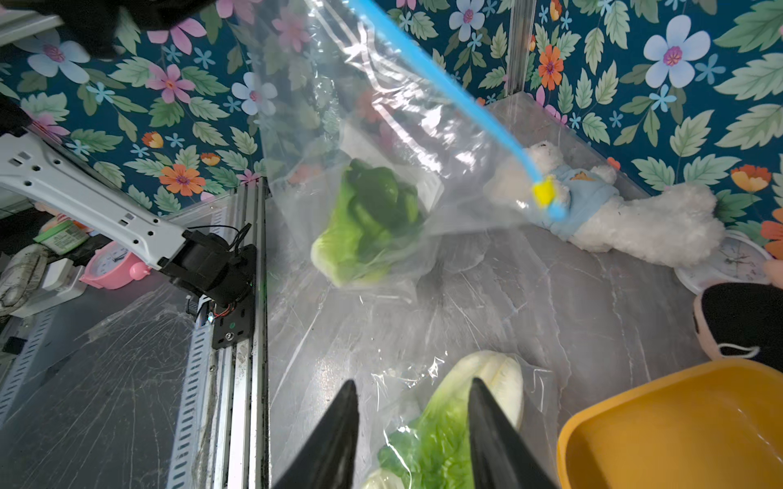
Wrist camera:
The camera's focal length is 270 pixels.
the yellow rectangular plastic tray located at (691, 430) depth value	30.4 cm
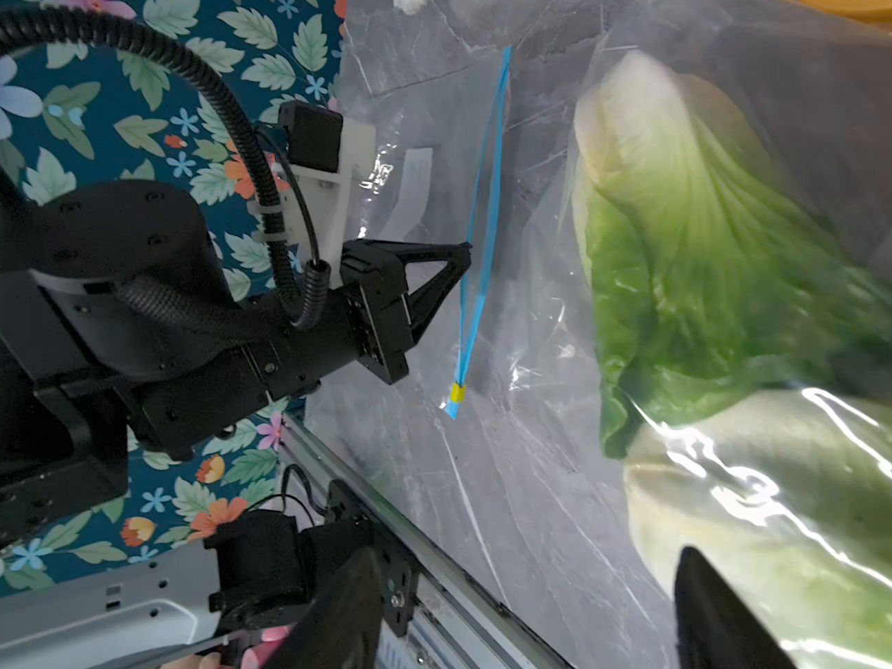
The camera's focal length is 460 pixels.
the cabbage located at (733, 297) depth value	15.3 cm
